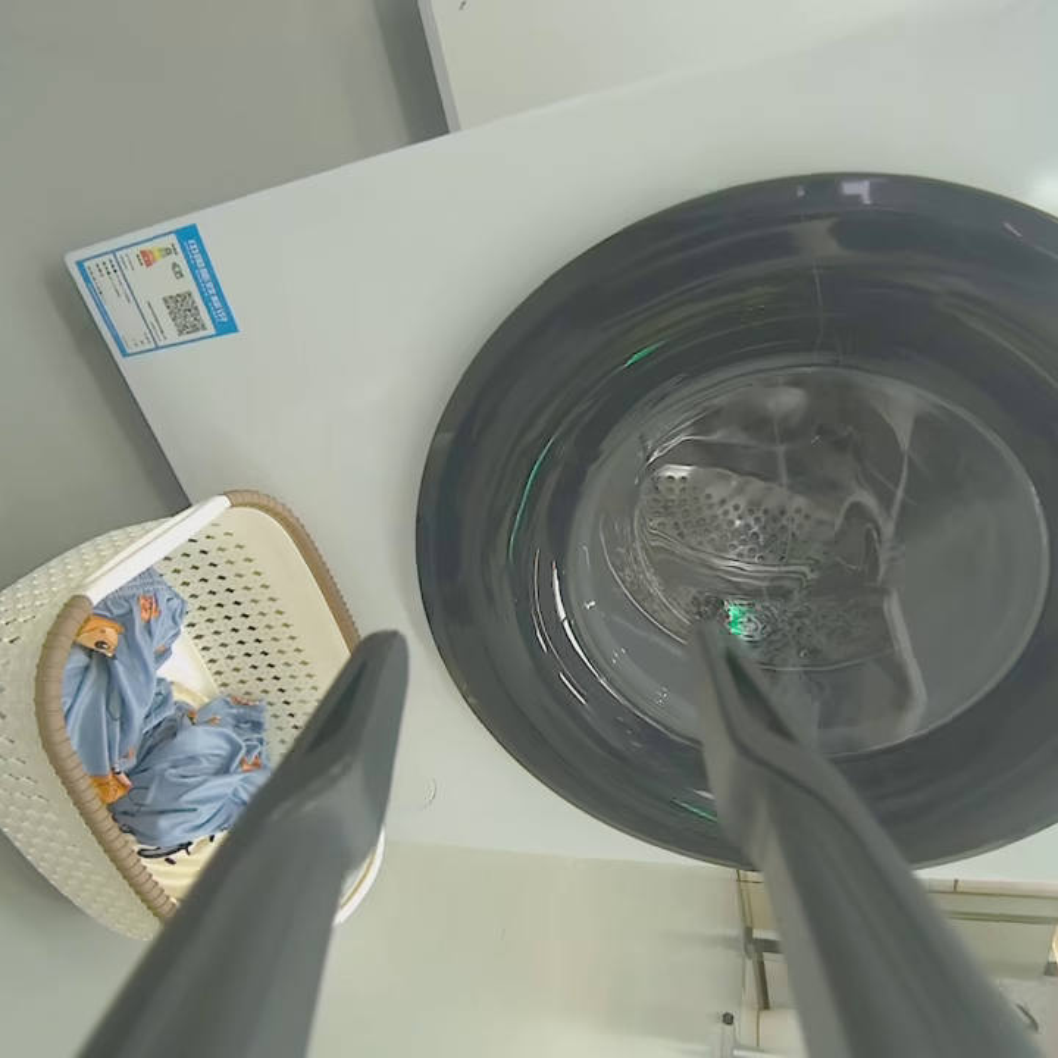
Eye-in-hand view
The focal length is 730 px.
Is the warning sticker narrower than a width of 5 centimeters? (yes/no)
no
Express, in the camera's frame, the shift needed to bring the warning sticker located at (153, 288) to the location of the basket located at (271, 637): left/right, up/down, forward/back.
right: 4.4 centimeters, then down: 24.4 centimeters, then forward: 10.4 centimeters
